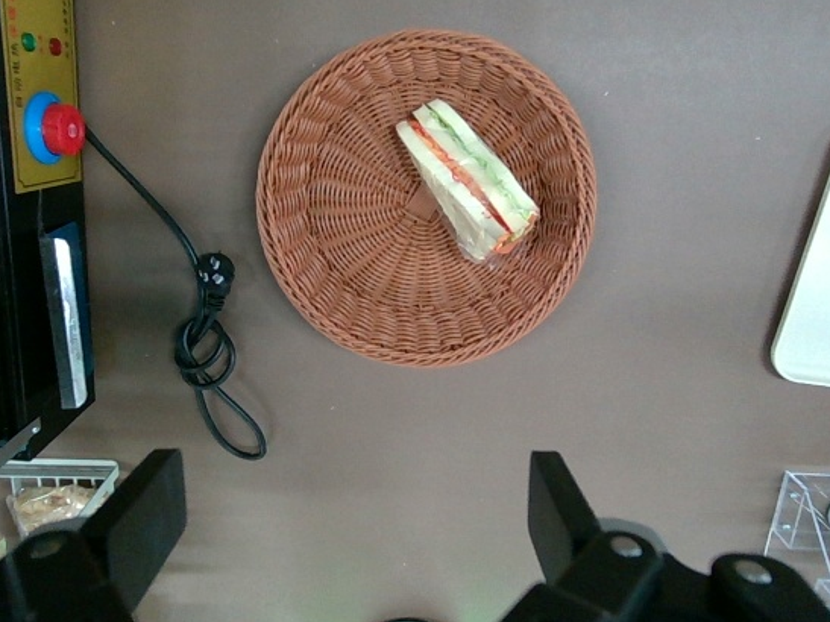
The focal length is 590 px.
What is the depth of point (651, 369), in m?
0.61
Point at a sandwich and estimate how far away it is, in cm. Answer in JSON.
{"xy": [468, 181], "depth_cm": 45.9}
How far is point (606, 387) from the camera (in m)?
0.61
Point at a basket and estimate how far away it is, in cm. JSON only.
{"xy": [355, 264], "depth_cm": 56.3}
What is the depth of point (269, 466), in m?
0.64
